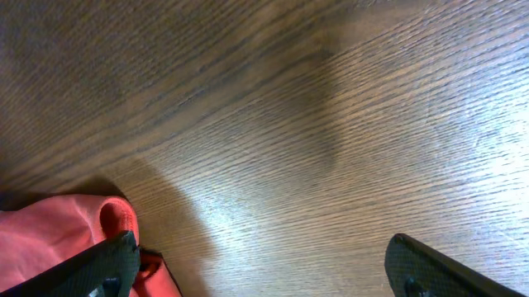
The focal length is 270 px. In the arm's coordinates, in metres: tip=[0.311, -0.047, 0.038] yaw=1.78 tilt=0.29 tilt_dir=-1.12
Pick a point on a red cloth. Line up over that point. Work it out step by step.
Red cloth: at (48, 231)
Going straight down, the gripper lands at: (289, 171)
Offset right in the image: about -0.170 m
Offset up in the image: about -0.071 m
Image right, in the arm's axes = (cos(yaw), sin(yaw)) = (cos(1.78), sin(1.78)) = (-0.208, 0.978)
Image up, in the arm's axes = (-sin(yaw), cos(yaw)) = (-0.978, -0.208)
Move = offset right * image right + offset up * image up = -0.170 * (-0.208, 0.978) + (-0.071) * (-0.978, -0.208) = (0.105, -0.151) m
Target = tip + move = (0.311, -0.047) + (0.105, -0.151) = (0.416, -0.198) m
Distance to move = sqrt(0.105^2 + (-0.151)^2) = 0.184 m
Already lined up (within 0.02 m)? 0.184 >= 0.02, so no
